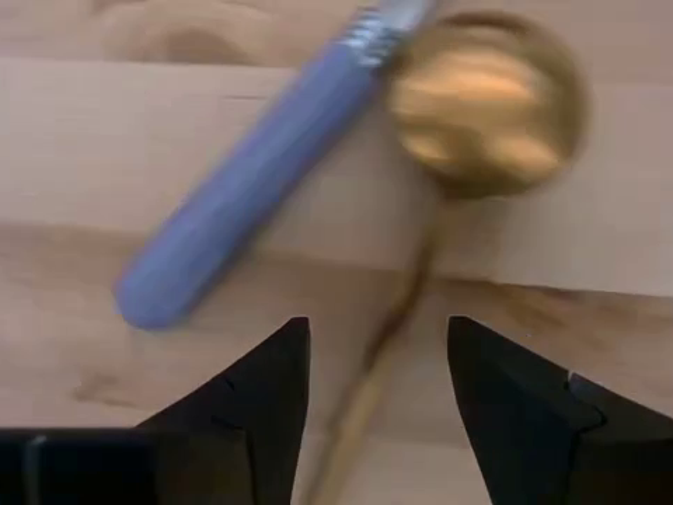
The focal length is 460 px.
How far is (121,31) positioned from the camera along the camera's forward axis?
10.8 cm

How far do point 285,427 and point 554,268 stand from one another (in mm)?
71

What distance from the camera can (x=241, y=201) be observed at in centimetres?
10.7

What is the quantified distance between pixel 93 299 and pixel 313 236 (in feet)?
0.212

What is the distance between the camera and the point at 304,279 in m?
0.115

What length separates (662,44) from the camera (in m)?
0.092

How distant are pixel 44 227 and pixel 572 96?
0.436 feet

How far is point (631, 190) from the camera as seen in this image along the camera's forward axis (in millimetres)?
99

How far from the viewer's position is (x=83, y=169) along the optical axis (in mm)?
117

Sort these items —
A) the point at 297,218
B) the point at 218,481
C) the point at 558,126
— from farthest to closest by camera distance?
the point at 297,218 > the point at 558,126 > the point at 218,481

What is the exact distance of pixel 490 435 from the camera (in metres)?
0.085

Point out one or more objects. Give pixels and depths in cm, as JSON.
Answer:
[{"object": "lavender-handled spoon", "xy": [248, 197], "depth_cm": 10.6}, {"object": "gold spoon", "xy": [484, 97], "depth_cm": 8.8}]

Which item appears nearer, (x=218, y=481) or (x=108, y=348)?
(x=218, y=481)

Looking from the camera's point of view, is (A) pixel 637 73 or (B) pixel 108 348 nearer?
(A) pixel 637 73

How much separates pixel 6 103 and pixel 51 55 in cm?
1.8

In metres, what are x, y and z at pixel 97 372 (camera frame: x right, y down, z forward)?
(-0.068, 0.034, 0.130)

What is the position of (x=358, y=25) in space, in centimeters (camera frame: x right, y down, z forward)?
(0.5, -4.9, 9.9)

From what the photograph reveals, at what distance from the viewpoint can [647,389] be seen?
0.357ft
